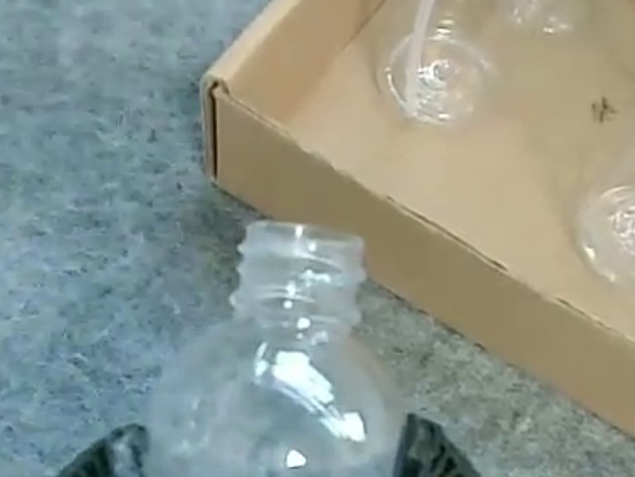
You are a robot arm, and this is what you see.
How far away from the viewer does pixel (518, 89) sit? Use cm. Somewhere near 23.6 cm.
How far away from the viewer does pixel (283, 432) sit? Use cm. Somewhere near 12.7 cm.
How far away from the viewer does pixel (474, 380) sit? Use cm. Somewhere near 19.0 cm.
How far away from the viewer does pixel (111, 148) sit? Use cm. Somewhere near 21.3 cm.
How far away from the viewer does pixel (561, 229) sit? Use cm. Somewhere near 21.4 cm.
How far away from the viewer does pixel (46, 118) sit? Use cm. Somewhere near 21.6 cm.
